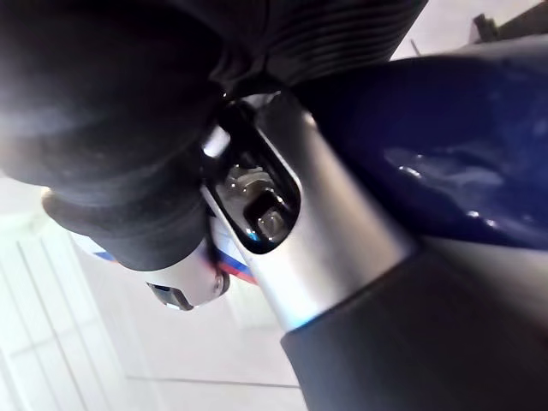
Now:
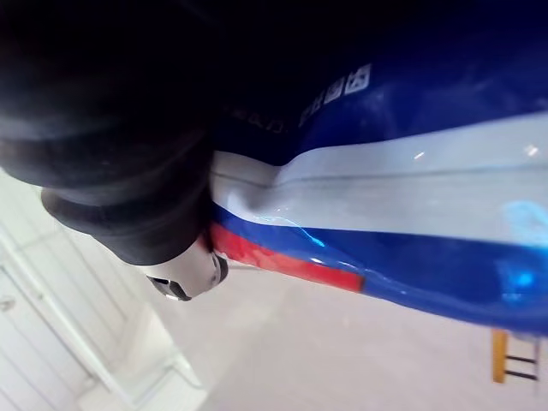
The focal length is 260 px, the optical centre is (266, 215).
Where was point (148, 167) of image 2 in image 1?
on the gripper
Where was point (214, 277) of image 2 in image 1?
on the gripper
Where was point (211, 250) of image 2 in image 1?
on the gripper
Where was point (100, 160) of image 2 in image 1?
on the gripper
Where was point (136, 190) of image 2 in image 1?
on the gripper
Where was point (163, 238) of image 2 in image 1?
on the gripper
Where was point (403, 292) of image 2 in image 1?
on the gripper
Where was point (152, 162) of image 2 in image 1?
on the gripper
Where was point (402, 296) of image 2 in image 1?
on the gripper
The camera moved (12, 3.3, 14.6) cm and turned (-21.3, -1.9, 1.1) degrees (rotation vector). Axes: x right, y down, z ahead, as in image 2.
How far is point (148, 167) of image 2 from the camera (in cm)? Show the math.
Same point in image 1: it moves with the camera, so can't triangulate
Estimated depth ≈ 7.9 cm
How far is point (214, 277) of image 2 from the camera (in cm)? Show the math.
Same point in image 1: it moves with the camera, so can't triangulate
Estimated depth ≈ 15.0 cm
